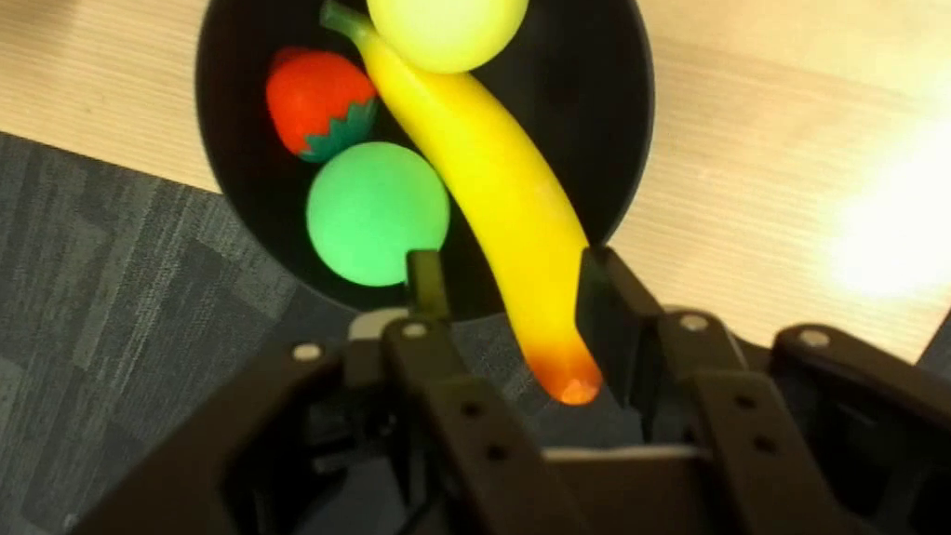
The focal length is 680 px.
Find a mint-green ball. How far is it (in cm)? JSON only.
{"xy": [376, 210], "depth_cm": 27.3}
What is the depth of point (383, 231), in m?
0.274
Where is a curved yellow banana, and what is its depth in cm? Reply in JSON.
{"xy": [503, 171], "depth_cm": 24.9}
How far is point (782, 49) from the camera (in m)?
0.273
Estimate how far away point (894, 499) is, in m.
0.112
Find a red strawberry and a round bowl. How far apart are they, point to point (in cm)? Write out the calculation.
Red strawberry: at (312, 93), depth ≈ 28.7 cm
Round bowl: at (593, 116), depth ≈ 27.8 cm
Offset in the image plane ≈ 11.7 cm
Depth offset = 28.7 - 27.8 = 0.9 cm
Total distance = √(offset in the image plane² + depth offset²) = √(11.7² + 0.9²) = 11.7 cm
